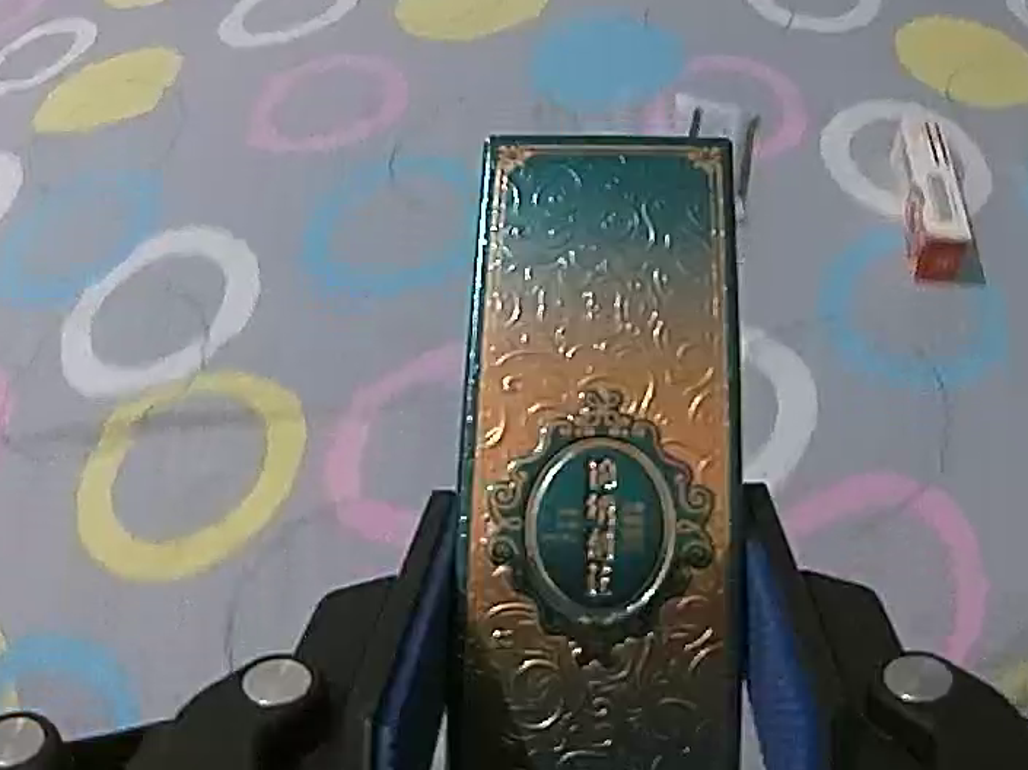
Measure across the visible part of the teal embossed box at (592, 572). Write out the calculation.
Physical size ≈ 3.3 cm
Edge pixels: (461, 569), (740, 577)
Size in pixels = √((740 - 461)² + (577 - 569)²) = 279 px
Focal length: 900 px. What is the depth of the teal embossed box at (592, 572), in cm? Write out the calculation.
Distance from the camera = focal length · physical size / size in pixels = 900 · 3.3 / 279 = 10.6 cm
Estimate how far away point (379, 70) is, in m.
0.554
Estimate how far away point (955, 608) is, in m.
0.313
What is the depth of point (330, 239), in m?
0.447
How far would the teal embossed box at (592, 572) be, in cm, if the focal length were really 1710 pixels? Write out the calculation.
Distance from the camera = focal length · physical size / size in pixels = 1710 · 3.3 / 279 = 20.2 cm
